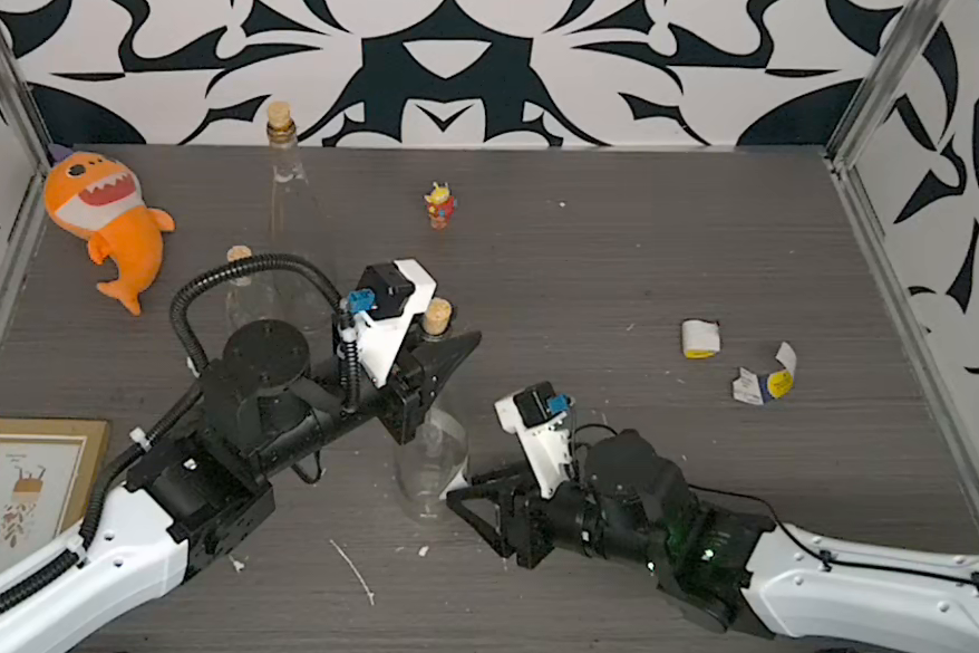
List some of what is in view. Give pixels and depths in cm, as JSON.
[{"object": "clear glass bottle with cork", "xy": [286, 229], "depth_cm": 90.6}, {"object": "orange shark plush toy", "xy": [124, 233], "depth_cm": 106.3}]
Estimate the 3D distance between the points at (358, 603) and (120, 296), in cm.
45.8
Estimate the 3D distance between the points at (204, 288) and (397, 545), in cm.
49.8
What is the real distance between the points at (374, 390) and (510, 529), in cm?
20.3
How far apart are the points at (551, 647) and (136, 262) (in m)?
0.646
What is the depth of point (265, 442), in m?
0.565
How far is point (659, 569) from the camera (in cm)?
64.4
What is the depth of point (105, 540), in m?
0.515
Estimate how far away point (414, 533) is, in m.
0.886
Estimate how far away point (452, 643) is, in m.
0.821
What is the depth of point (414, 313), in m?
0.601
